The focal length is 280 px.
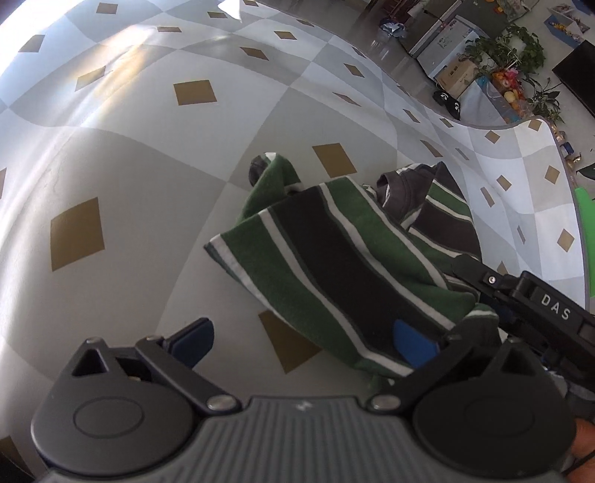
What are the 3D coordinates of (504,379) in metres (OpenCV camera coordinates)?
(0.058, 0.036, 0.058)

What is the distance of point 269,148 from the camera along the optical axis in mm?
250

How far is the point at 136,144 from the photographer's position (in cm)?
18.7

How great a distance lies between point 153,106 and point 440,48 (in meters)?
2.708

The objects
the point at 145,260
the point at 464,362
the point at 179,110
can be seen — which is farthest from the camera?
the point at 179,110

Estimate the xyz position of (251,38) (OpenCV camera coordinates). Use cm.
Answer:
(-10.0, -41.4, 39.9)

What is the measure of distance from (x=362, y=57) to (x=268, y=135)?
1.874 ft

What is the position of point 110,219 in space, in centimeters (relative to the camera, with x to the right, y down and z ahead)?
(-13.3, -2.5, 15.6)

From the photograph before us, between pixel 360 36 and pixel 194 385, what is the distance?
2.832 metres

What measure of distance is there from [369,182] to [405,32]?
3.481m

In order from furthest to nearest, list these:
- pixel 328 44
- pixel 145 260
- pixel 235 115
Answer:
1. pixel 328 44
2. pixel 235 115
3. pixel 145 260

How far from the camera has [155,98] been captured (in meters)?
0.216

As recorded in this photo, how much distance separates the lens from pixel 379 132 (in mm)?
354

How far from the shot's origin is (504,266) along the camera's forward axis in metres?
0.390

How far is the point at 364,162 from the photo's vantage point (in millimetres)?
307

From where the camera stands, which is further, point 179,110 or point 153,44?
point 153,44

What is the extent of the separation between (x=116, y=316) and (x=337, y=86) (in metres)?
0.472

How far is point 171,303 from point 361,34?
2864 mm

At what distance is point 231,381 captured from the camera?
14.9 cm

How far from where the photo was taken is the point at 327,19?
5.858 ft

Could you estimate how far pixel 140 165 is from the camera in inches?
7.17

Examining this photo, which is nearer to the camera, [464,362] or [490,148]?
[464,362]

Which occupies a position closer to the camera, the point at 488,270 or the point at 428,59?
the point at 488,270
